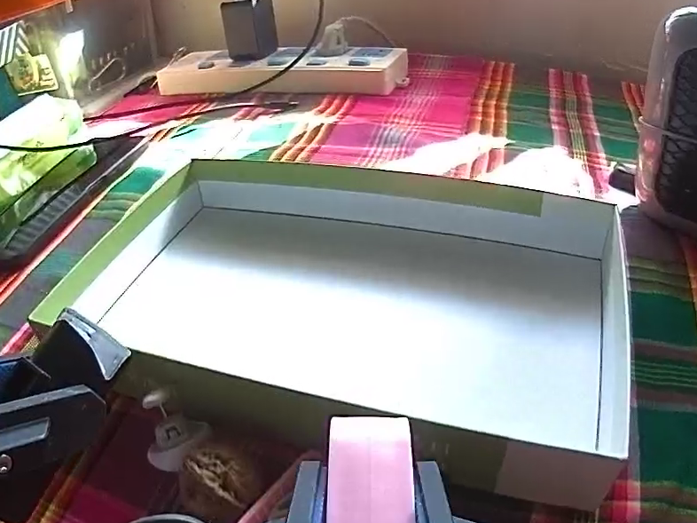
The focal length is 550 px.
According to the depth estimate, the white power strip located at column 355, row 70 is 435 mm from the camera.
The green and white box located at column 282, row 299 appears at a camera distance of 257 mm.
